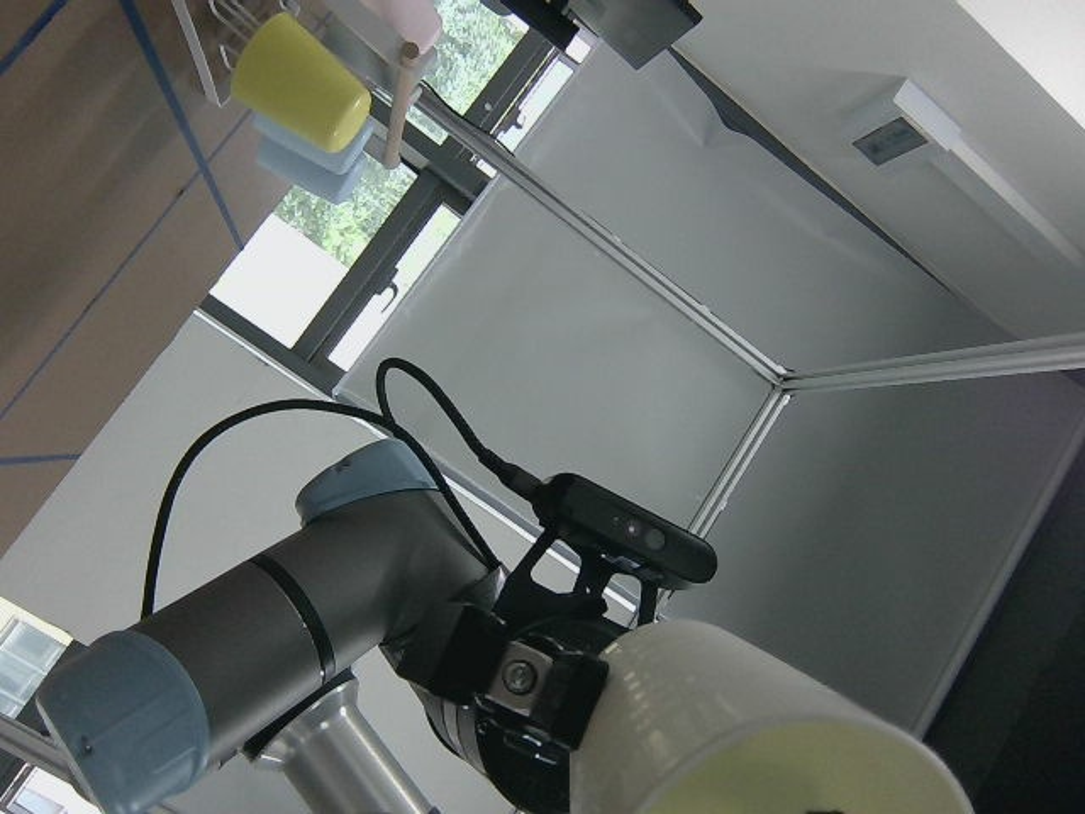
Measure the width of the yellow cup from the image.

2.5 inches

